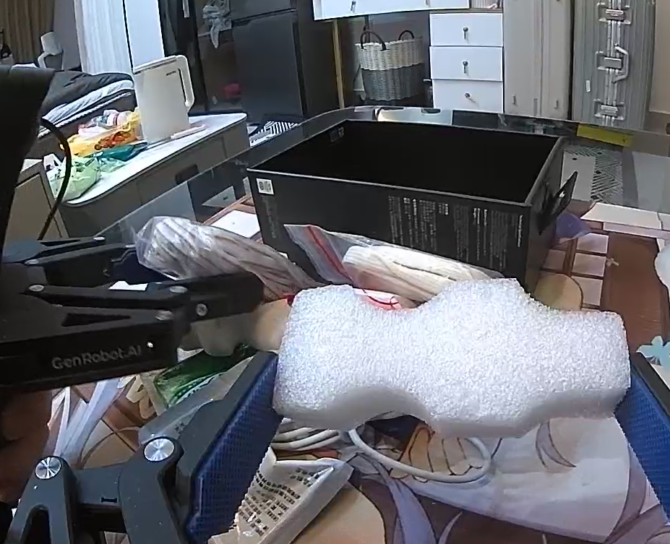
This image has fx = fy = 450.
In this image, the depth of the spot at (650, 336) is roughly 7.6 inches.
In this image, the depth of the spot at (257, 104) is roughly 99.1 inches.
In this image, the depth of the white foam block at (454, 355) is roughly 4.0 inches.
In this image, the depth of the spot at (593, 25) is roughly 52.9 inches.
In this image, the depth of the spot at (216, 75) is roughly 106.6 inches.
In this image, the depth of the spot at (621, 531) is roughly 4.6 inches.
